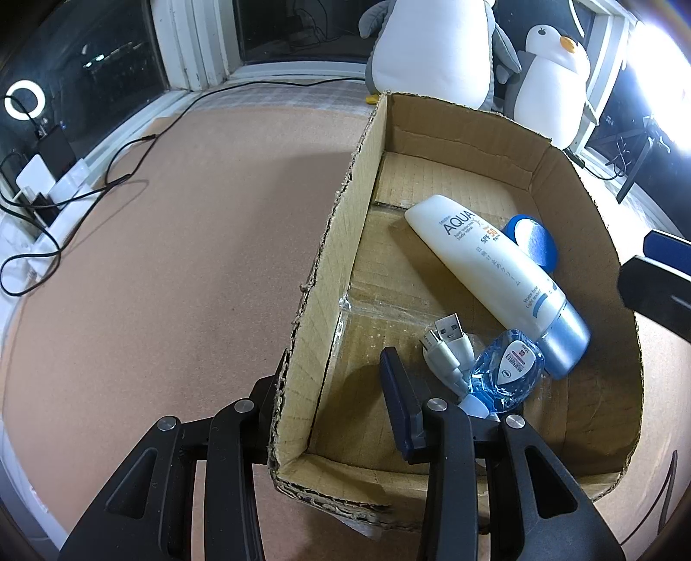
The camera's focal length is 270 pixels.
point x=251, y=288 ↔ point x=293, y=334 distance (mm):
89
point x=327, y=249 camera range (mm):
94
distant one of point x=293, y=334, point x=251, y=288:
point x=251, y=288
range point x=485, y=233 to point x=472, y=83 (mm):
244
